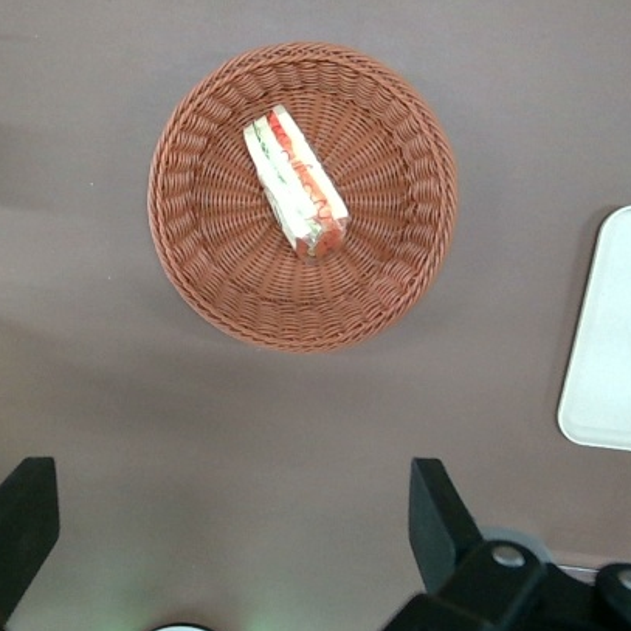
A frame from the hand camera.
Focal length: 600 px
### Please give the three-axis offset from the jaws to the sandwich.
right by 2.6 centimetres / up by 7.2 centimetres / forward by 37.3 centimetres

